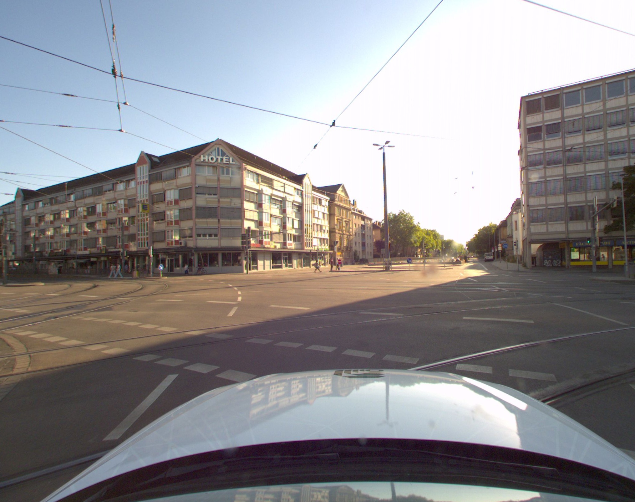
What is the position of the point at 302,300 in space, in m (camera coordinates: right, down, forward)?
(-0.50, 1.79, 11.33)

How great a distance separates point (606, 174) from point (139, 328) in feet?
133

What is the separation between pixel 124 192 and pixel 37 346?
57015 millimetres

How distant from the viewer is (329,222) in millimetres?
78068

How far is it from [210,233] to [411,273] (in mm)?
31092

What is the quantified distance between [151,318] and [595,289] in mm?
16343

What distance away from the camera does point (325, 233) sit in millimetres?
71606

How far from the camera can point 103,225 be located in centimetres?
5884

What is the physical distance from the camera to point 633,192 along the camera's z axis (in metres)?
24.4

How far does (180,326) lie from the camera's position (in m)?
7.61

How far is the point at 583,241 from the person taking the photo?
90.7ft

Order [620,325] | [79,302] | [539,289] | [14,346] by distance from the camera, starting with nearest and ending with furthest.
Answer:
[620,325] < [14,346] < [539,289] < [79,302]

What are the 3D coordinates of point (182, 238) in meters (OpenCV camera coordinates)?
(-19.76, -1.76, 48.22)

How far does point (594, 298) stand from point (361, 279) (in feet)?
45.6

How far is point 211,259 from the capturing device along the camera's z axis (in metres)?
55.6

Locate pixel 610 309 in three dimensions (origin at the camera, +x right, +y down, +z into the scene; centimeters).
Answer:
(777, 152, 714)

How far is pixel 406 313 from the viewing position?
7.95 meters

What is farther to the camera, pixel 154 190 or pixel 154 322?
pixel 154 190

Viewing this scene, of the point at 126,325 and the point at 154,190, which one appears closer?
the point at 126,325

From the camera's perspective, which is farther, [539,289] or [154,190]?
[154,190]

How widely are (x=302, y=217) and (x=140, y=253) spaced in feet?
91.5

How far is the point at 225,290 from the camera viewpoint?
17219 mm

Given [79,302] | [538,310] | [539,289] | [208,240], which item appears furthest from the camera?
[208,240]
